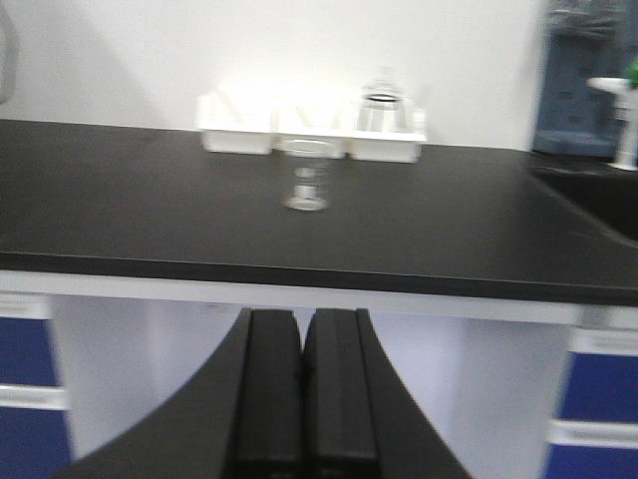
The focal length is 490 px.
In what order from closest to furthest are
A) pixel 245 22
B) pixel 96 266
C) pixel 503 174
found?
1. pixel 96 266
2. pixel 503 174
3. pixel 245 22

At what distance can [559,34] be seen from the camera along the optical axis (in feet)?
3.690

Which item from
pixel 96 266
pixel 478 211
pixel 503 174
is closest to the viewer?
pixel 96 266

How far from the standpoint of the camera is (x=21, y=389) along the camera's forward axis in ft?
2.309

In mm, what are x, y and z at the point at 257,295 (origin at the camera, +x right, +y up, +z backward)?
(-63, -97, -593)

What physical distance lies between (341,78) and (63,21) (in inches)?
26.49

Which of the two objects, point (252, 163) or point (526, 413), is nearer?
point (526, 413)

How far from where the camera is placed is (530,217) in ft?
2.551

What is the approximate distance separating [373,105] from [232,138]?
34.0 cm

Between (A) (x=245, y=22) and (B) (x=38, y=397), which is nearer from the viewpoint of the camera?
(B) (x=38, y=397)

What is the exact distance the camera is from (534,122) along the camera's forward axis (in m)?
1.242

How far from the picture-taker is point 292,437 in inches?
3.16

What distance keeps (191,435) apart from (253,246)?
0.563m

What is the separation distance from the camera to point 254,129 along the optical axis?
1.090 meters

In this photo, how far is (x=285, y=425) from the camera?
0.274ft

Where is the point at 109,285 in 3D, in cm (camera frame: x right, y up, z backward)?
(-24.6, -8.6, -60.6)

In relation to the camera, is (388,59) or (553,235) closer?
(553,235)

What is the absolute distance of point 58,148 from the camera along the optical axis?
104.6 cm

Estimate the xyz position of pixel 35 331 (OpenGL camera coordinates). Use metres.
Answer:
(-0.374, -0.158, -0.673)

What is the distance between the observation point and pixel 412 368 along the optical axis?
1.010m

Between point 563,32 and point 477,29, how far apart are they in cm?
18.7

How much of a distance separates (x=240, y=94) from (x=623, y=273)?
91.7cm
